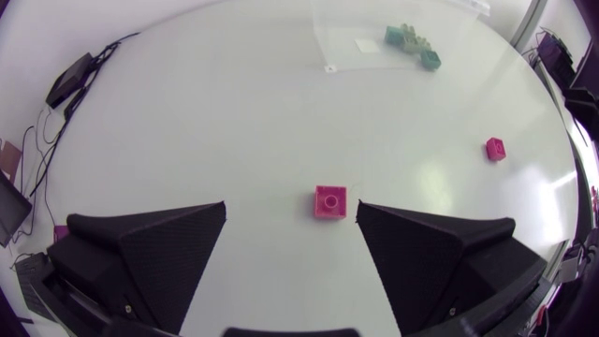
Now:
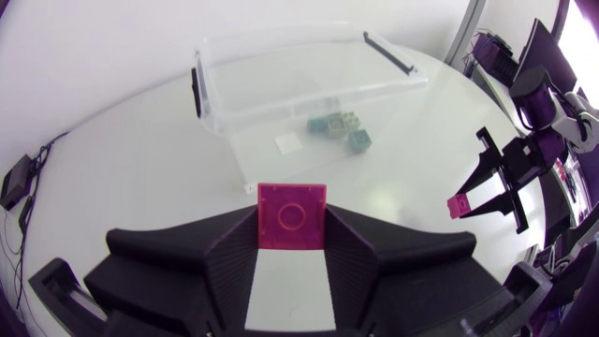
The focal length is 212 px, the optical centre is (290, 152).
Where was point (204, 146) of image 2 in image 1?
[289, 36]
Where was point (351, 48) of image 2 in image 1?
out of view
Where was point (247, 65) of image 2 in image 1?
out of view
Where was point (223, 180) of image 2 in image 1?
[304, 60]
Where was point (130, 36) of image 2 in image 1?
out of view
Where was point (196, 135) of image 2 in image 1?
[281, 29]
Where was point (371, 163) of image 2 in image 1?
[438, 83]
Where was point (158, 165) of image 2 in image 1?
[241, 45]
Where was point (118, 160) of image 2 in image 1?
[198, 43]
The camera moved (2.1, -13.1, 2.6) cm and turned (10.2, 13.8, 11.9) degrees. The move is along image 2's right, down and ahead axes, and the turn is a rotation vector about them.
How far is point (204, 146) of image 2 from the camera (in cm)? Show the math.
Match in image 1: (289, 36)
Lens distortion: too large to triangulate
Depth by eye ≈ 35.8 cm
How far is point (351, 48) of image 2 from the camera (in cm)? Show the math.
Match in image 1: out of view, so can't triangulate
Depth by eye ≈ 33.9 cm
